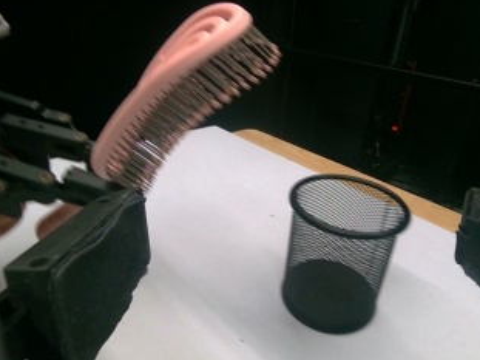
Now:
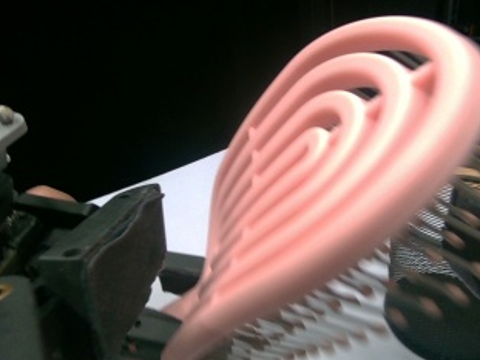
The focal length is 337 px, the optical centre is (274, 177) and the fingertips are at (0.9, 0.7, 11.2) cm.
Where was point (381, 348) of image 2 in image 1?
[271, 315]
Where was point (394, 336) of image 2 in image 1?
[284, 306]
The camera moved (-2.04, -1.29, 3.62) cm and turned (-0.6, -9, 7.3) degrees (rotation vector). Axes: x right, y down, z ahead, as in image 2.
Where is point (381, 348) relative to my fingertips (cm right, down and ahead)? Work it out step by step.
In image 1: (271, 315)
Lens distortion: small
Corrected for the turn = (271, 315) rotated by (0.6, 9, -7.3) degrees = (342, 309)
Parallax in x = 342 - 381 = -39 px
Pixels from centre = 342 - 274 = 68 px
Depth = (focal length * move right - pixels from centre * move ahead) / parallax = (337 * (-2.04) - 68 * 3.62) / (-39) = (-687.48 - 246.16) / (-39) = -933.64 / (-39) = 23.9 cm
Right of the camera = (x - centre x) * depth / focal length = (381 - 274) * 23.9 / 337 = 7.6 cm
Down from the camera = (y - centre y) * depth / focal length = (348 - 177) * 23.9 / 337 = 12.1 cm
From the fingertips = (right, down, depth) - fingertips = (7.6, 12.1, 23.9) - (0.9, 0.7, 11.2) = (6.7, 11.4, 12.7) cm
Would the fingertips close on that exact spot? no
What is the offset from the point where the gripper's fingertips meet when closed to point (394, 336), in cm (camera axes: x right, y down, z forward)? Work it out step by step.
In image 1: (284, 306)
Lens distortion: small
Corrected for the turn = (284, 306) rotated by (0.6, 9, -7.3) degrees = (354, 299)
Parallax in x = 354 - 394 = -40 px
Pixels from centre = 354 - 274 = 80 px
Depth = (focal length * move right - pixels from centre * move ahead) / parallax = (337 * (-2.04) - 80 * 3.62) / (-40) = (-687.48 - 289.6) / (-40) = -977.08 / (-40) = 24.4 cm
Right of the camera = (x - centre x) * depth / focal length = (394 - 274) * 24.4 / 337 = 8.7 cm
Down from the camera = (y - centre y) * depth / focal length = (336 - 177) * 24.4 / 337 = 11.5 cm
From the fingertips = (right, down, depth) - fingertips = (8.7, 11.5, 24.4) - (0.9, 0.7, 11.2) = (7.8, 10.8, 13.2) cm
Would the fingertips close on that exact spot? no
